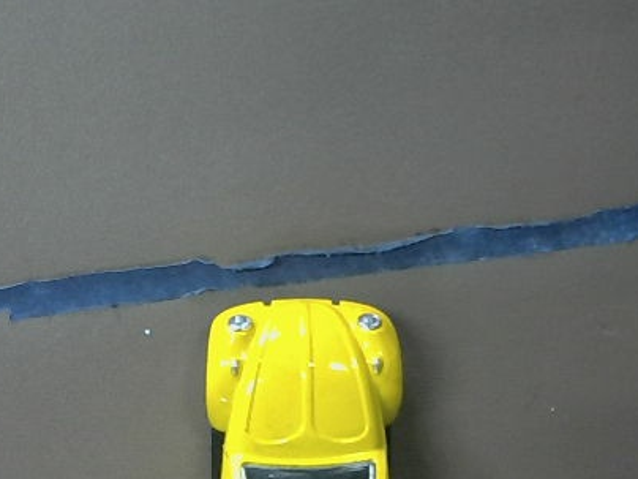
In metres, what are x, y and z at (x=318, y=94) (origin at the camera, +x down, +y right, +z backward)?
(-0.038, 0.000, -0.193)

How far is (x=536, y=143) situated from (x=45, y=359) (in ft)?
0.463

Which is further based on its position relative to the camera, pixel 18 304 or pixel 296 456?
pixel 18 304

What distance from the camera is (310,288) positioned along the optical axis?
194 millimetres

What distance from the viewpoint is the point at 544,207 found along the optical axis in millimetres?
199

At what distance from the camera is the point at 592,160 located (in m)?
0.200

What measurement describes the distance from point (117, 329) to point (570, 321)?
12.1 cm

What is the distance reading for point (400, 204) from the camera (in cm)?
19.5

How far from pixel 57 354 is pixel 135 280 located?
0.090 ft

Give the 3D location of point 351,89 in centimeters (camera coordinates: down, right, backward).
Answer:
(-3.9, 0.8, -19.4)

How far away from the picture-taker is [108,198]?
0.618 feet

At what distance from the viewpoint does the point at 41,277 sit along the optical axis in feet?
0.614

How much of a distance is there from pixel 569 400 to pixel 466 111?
0.273 feet

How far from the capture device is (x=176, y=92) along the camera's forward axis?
19.0 centimetres

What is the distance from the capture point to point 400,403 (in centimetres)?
17.8

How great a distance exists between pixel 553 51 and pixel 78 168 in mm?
129

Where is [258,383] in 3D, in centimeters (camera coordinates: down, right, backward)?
(3.3, -1.4, -16.8)

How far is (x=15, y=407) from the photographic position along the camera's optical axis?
18.7cm

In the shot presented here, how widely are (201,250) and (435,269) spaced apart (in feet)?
0.204

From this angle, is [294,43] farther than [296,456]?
Yes

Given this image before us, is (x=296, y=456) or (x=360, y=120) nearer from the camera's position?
(x=296, y=456)
